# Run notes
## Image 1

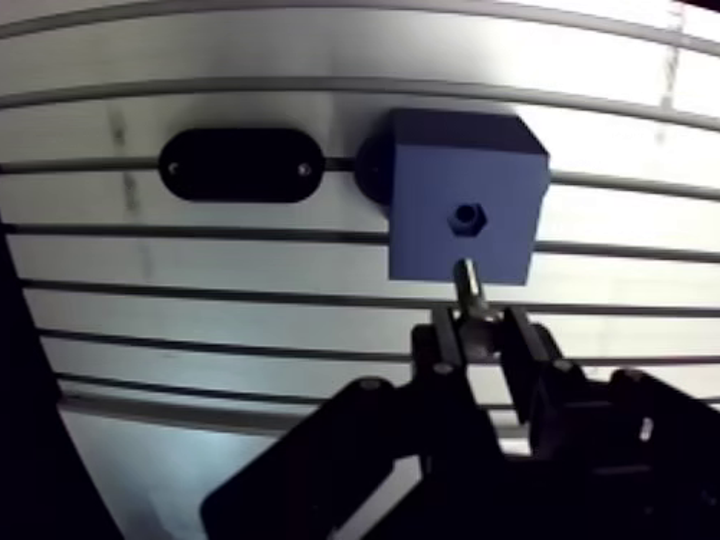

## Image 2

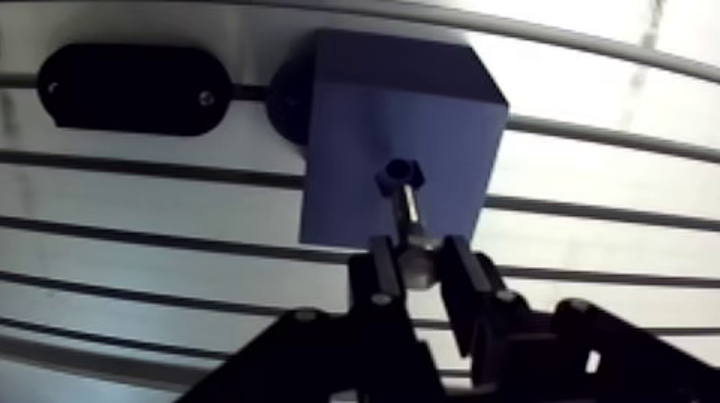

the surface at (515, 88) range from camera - 11.1 inches.
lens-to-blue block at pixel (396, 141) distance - 8.6 inches.
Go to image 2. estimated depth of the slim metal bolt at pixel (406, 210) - 7.5 inches.
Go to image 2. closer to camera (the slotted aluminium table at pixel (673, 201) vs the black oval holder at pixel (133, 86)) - The black oval holder.
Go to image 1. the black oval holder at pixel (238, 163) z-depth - 12.6 inches.
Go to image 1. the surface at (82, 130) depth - 12.7 inches.
